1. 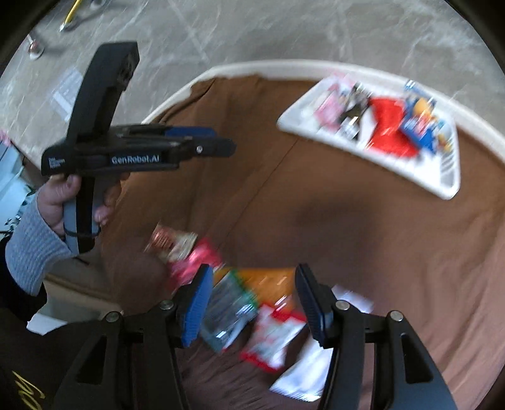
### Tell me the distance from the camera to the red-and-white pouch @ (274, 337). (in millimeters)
149 millimeters

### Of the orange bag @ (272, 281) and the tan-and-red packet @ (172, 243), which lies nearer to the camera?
The orange bag

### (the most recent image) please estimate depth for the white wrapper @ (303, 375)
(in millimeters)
123 millimeters

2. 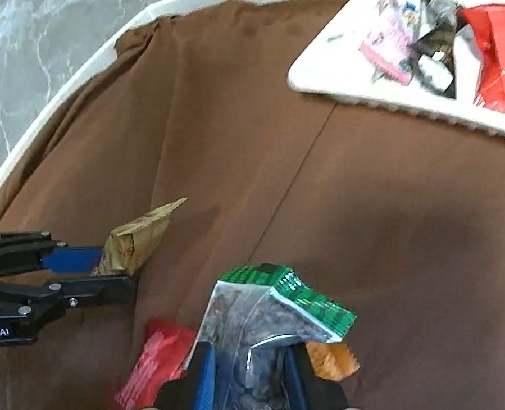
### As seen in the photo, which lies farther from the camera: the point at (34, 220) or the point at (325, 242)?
The point at (34, 220)

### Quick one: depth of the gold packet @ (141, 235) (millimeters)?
182 millimeters

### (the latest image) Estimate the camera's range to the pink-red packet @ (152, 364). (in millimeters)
174 millimeters

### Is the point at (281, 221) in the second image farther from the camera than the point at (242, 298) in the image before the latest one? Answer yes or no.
Yes

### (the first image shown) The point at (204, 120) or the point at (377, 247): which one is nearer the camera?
The point at (377, 247)

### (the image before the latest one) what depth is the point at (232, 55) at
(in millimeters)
400 millimeters

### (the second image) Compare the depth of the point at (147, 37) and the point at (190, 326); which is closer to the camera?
The point at (190, 326)

